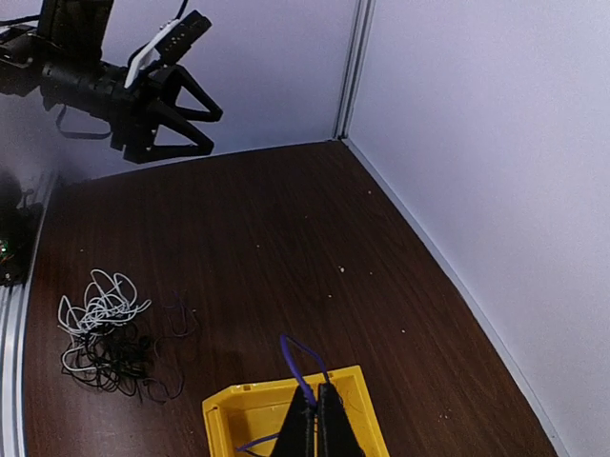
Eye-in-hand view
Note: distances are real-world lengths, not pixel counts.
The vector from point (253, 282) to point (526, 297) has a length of 0.42 m.
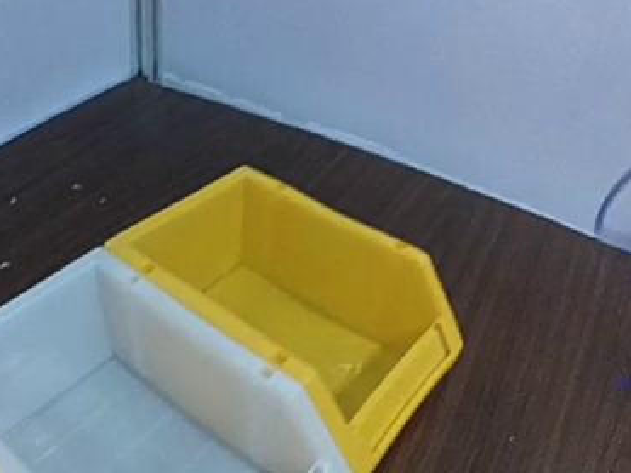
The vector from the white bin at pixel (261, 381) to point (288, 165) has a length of 0.32 m.
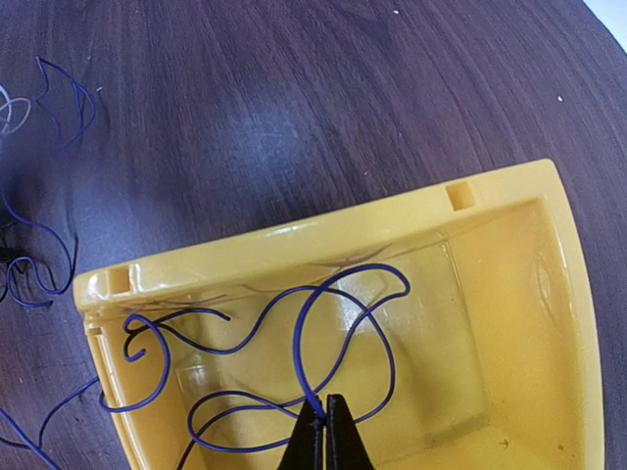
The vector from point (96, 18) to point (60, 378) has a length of 0.26 m.
